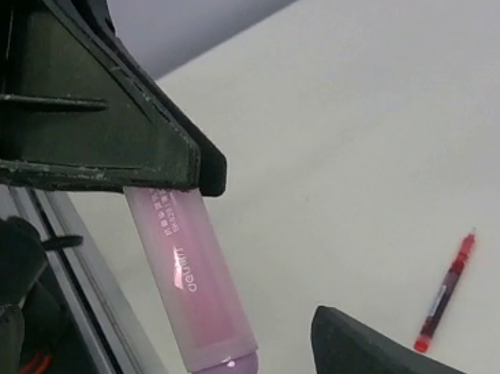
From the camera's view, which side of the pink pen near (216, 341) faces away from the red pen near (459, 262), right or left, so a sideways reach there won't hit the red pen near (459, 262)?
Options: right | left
left
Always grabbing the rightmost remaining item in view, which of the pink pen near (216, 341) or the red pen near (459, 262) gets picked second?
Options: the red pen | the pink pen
the pink pen
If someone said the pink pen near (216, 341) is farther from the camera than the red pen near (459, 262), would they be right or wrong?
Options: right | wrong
wrong
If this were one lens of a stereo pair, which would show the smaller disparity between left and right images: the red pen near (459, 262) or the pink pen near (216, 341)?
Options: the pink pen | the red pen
the red pen
